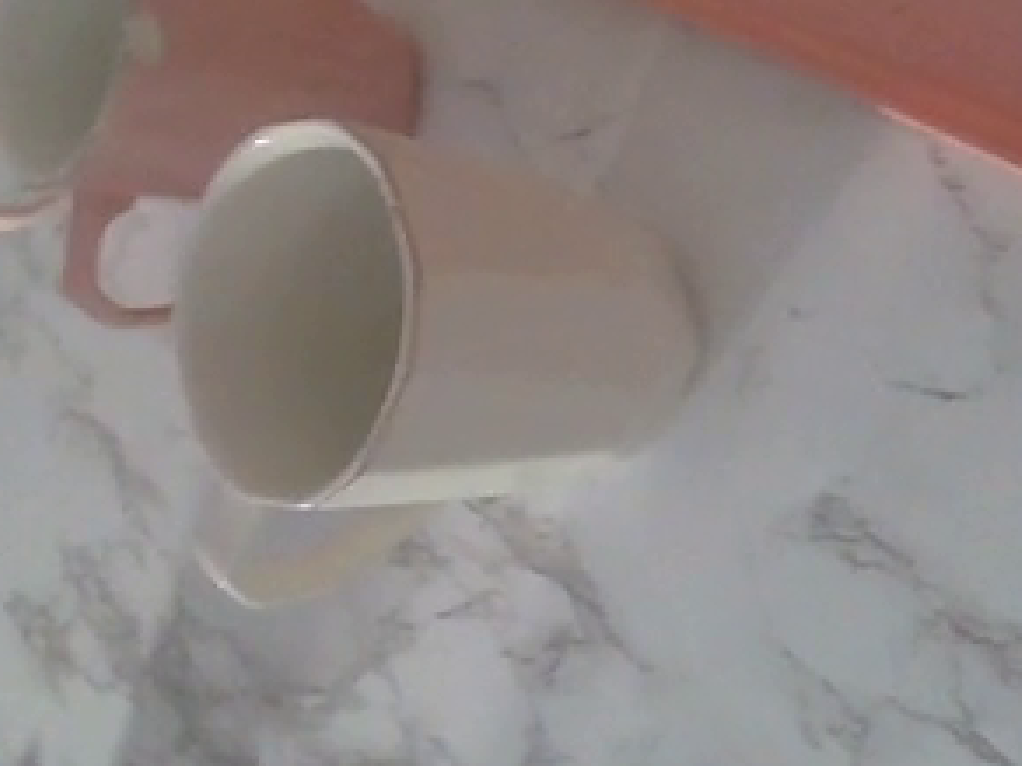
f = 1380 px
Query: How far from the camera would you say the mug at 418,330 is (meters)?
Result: Approximately 0.268 meters.
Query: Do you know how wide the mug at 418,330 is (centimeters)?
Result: Approximately 11.4 centimeters.
